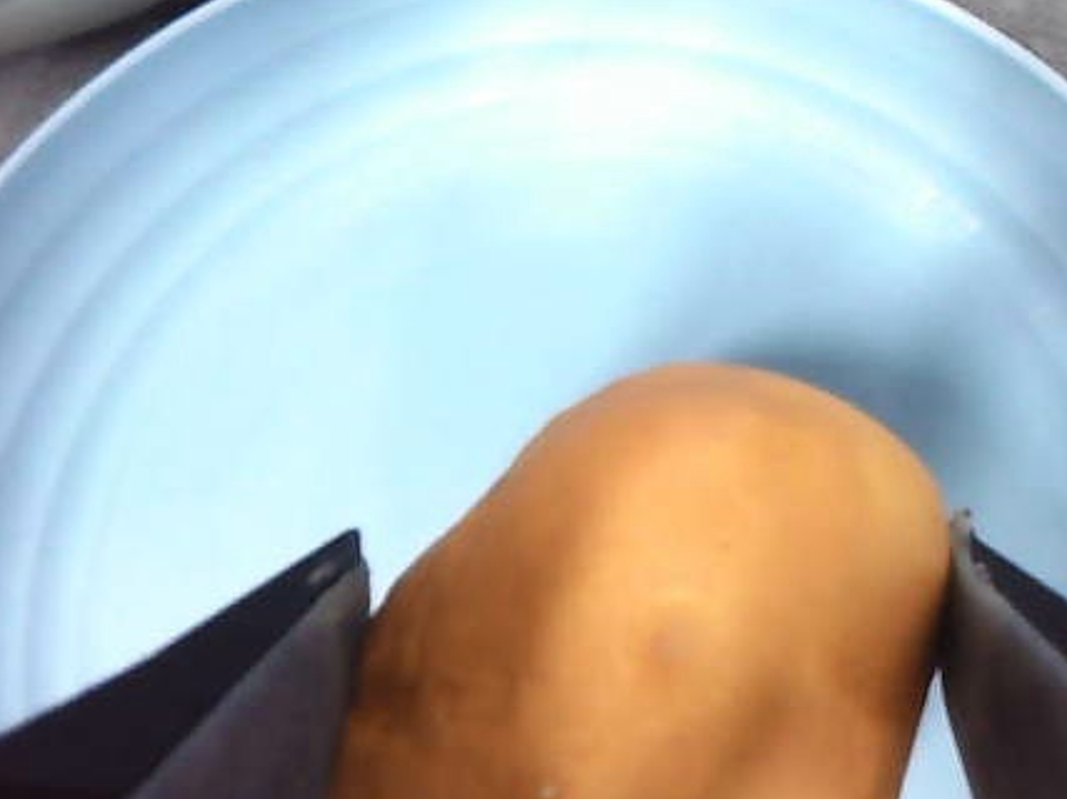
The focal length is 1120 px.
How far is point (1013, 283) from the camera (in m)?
0.162
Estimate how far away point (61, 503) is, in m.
0.169
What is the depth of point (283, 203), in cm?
17.3
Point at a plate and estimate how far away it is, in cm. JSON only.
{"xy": [466, 171], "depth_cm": 17.3}
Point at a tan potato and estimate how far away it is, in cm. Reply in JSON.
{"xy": [665, 640], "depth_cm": 9.9}
